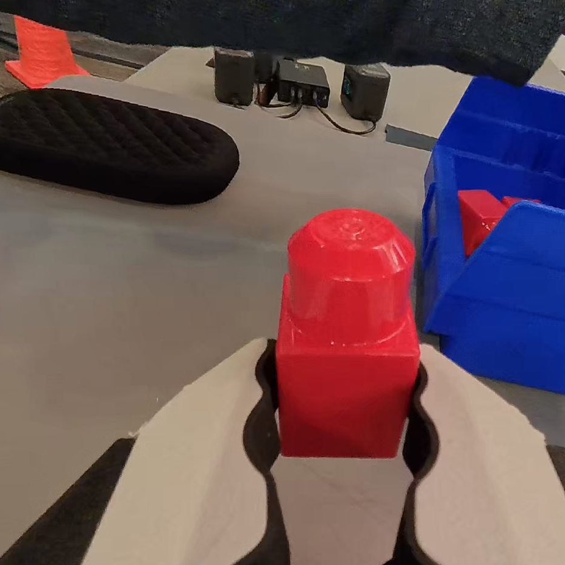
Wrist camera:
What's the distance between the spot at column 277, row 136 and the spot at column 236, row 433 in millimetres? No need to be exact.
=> 453 millimeters
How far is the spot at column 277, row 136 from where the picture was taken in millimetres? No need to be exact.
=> 516 millimeters
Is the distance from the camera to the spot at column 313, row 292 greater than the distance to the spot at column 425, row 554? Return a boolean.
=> True
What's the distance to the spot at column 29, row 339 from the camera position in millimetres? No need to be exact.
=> 252 millimeters
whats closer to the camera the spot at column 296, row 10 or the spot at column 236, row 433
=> The spot at column 236, row 433
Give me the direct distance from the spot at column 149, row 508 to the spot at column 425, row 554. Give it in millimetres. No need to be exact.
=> 43 millimeters
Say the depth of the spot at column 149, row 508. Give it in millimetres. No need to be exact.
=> 75 millimeters
